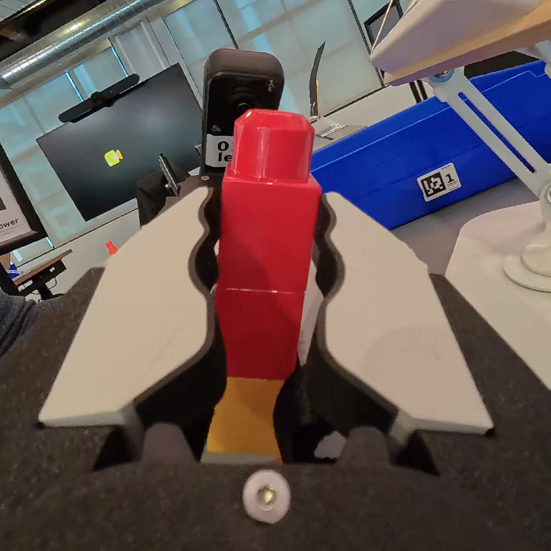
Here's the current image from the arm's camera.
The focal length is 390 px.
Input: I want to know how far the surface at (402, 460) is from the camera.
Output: 0.070 m.
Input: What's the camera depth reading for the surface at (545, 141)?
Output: 0.401 m.
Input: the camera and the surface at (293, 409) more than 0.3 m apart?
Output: No.
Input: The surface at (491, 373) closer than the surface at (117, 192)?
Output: Yes.
